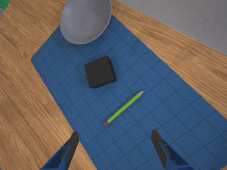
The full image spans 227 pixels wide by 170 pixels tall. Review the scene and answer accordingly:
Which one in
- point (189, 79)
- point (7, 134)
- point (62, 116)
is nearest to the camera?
point (189, 79)

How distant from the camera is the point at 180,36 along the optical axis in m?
0.27

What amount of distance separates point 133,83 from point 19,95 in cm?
39.4

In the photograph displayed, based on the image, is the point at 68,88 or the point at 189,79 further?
the point at 68,88

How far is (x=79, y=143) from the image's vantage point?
1.052 ft

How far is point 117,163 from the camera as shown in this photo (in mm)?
282

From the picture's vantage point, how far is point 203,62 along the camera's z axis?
24.8 cm

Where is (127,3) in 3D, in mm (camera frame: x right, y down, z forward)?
(143, -814, 1177)

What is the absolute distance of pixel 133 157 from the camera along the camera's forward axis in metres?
0.27

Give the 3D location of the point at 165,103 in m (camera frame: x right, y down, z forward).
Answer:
(0.114, 0.041, 0.261)

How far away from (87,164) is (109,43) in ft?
1.05

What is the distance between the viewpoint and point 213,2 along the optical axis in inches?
36.93

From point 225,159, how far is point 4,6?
159.5 centimetres

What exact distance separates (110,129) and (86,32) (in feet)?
0.90

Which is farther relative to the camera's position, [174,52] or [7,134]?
[7,134]

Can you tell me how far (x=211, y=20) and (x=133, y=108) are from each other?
3.691ft

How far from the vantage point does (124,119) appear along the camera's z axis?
0.941ft

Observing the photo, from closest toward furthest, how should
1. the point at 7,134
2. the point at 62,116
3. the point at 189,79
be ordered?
the point at 189,79 → the point at 62,116 → the point at 7,134

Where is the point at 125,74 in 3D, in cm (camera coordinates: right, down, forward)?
(3.0, -2.8, 29.7)

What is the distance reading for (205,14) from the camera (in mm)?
947

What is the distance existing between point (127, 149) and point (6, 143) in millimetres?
419

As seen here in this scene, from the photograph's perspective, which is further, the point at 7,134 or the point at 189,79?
the point at 7,134

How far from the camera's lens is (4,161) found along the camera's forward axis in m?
0.40
